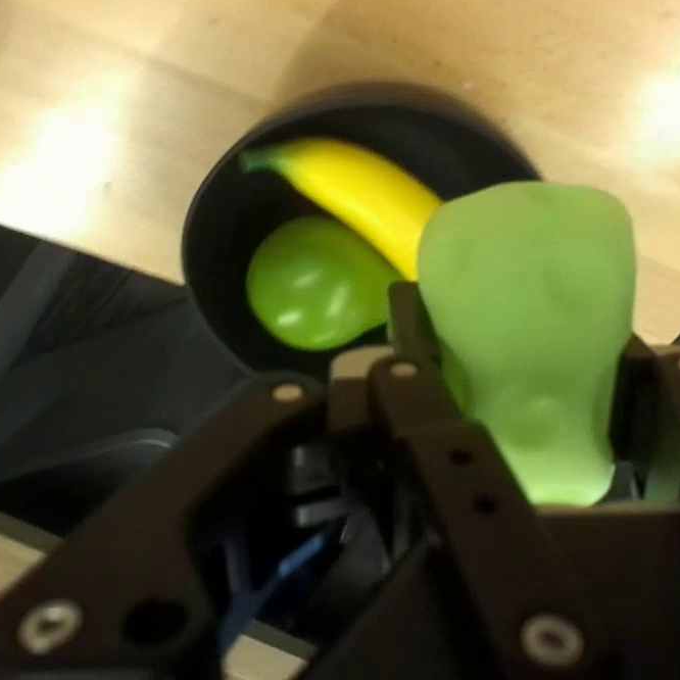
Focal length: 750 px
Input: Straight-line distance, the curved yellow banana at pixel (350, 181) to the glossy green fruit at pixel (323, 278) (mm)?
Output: 48 mm
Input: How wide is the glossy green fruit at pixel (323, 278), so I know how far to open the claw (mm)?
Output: 66 mm
